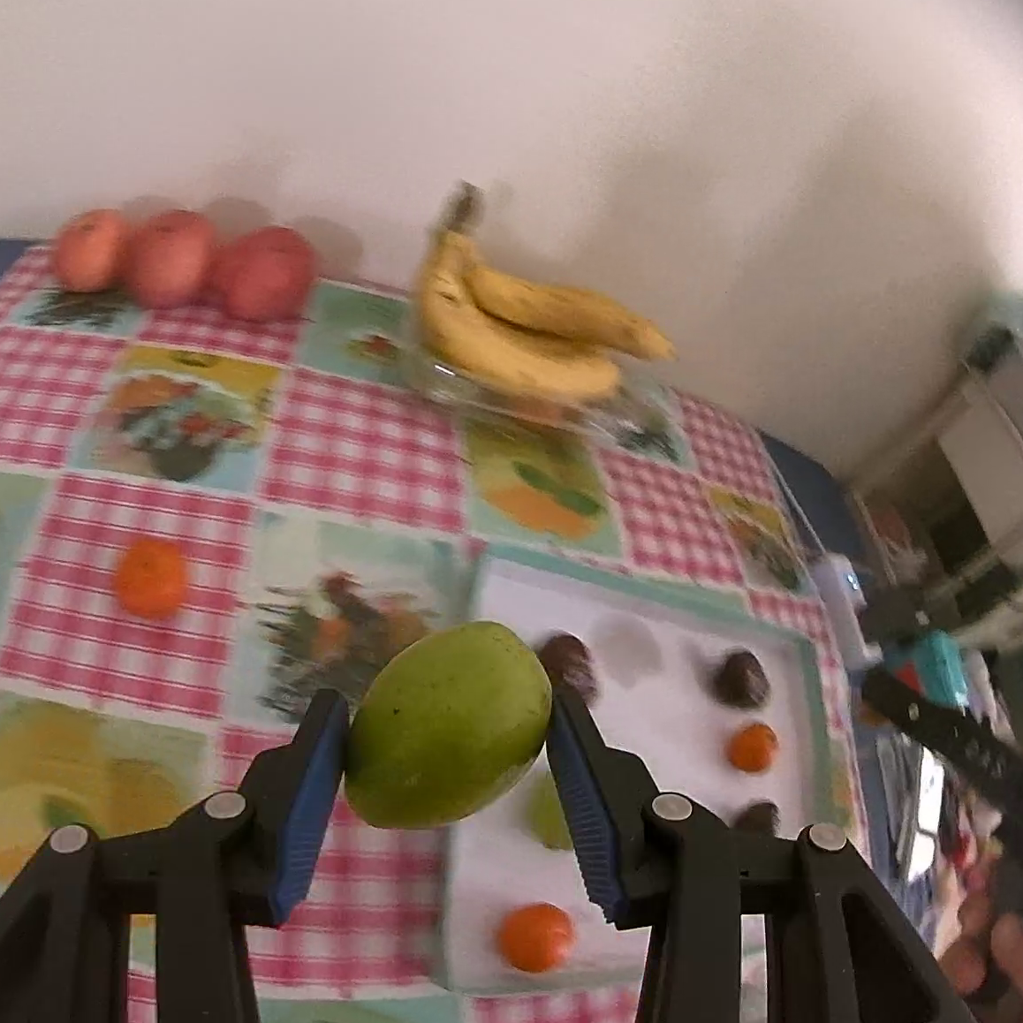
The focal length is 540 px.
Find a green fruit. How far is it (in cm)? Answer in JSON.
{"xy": [449, 724], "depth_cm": 10.1}
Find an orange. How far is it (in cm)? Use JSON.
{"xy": [537, 935], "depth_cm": 19.6}
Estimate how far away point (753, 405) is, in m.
0.541
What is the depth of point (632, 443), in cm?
44.6
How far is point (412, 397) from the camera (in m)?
0.378
